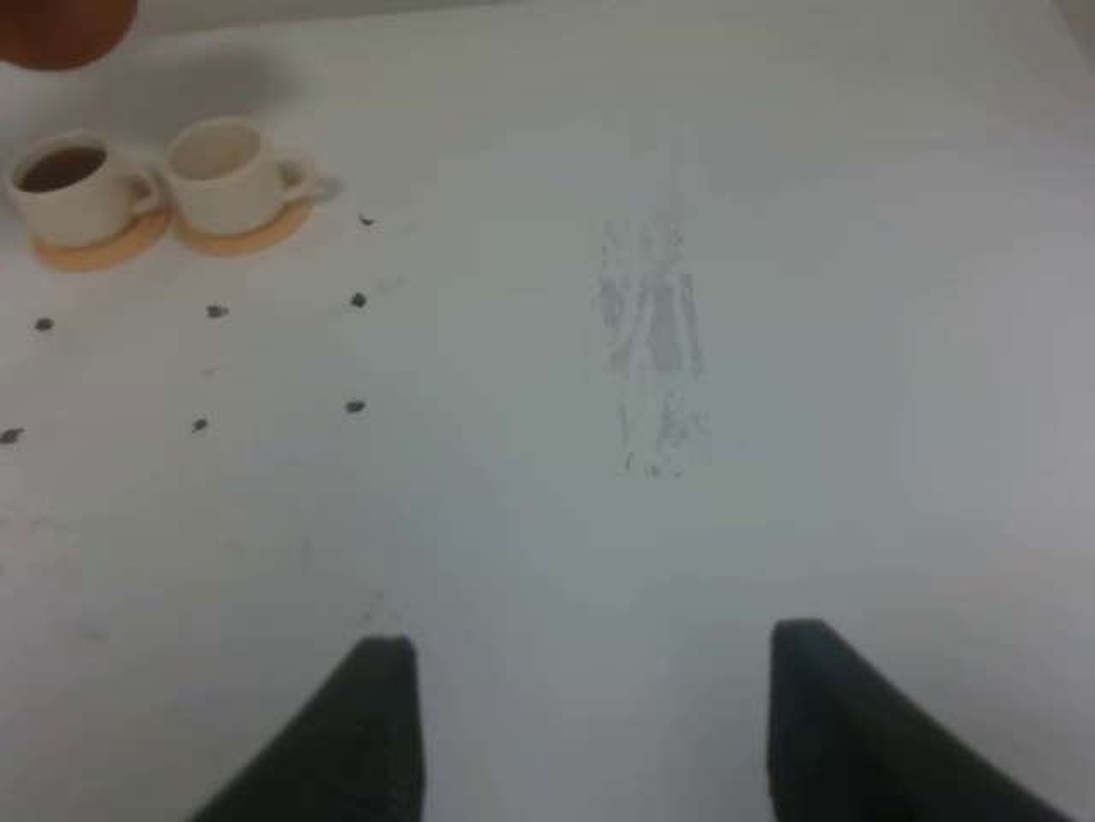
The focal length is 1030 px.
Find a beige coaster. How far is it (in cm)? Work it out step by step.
Location: (139, 238)
Endpoints: (39, 260), (163, 233)
Size in pixels = √((163 − 39)² + (260 − 233)²) = 127 px
Real size ≈ 6.6 cm
Distance = focal length × real size / size in pixels = 1030 × 6.6 / 127 = 53.5 cm
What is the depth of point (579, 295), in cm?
50.9
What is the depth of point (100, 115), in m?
0.65
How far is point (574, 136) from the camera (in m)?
0.60
